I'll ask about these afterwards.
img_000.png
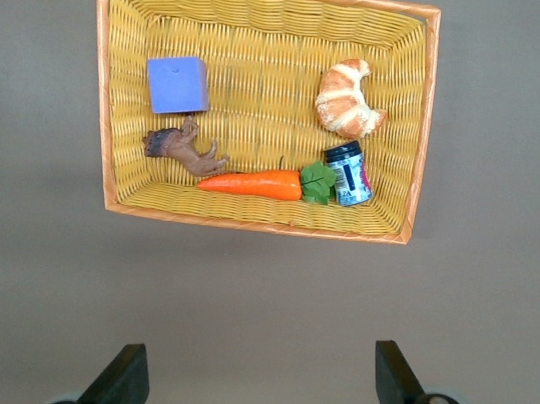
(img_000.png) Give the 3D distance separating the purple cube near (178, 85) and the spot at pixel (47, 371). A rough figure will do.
Roughly 489mm
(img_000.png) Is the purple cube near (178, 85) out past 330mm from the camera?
Yes
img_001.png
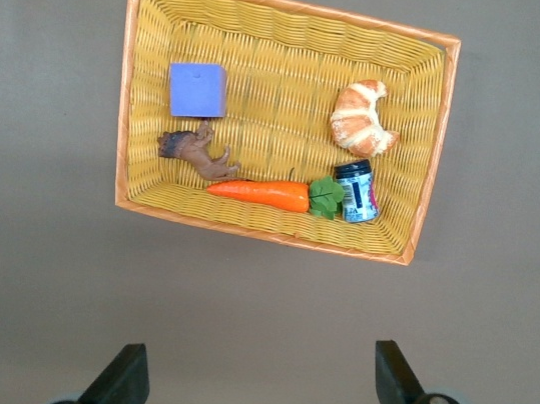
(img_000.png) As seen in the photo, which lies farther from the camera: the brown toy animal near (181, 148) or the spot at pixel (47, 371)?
The spot at pixel (47, 371)
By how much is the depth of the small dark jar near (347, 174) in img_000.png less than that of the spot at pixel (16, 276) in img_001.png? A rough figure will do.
105mm
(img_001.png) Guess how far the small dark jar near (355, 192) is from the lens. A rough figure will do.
Roughly 495mm
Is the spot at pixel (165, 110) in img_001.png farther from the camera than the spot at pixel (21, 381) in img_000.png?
No
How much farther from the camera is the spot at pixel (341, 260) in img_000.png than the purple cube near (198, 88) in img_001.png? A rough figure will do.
87mm
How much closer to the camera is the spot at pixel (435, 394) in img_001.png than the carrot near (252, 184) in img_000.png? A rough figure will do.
408mm
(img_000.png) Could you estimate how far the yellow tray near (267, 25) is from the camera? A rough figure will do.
Roughly 489mm
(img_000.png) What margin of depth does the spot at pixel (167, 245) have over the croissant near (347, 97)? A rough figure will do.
Roughly 93mm
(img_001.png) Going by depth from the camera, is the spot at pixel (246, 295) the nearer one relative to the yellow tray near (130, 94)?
No
